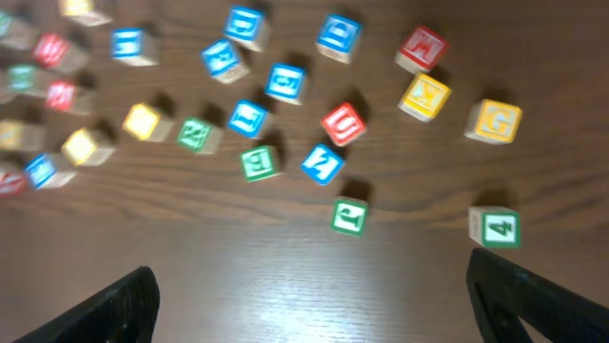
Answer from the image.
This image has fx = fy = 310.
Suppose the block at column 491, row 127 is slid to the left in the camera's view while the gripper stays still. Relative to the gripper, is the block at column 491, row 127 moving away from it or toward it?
toward it
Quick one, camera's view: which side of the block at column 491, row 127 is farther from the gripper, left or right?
right
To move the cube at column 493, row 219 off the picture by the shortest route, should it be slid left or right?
right
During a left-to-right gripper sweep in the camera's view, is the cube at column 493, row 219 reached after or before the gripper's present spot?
after
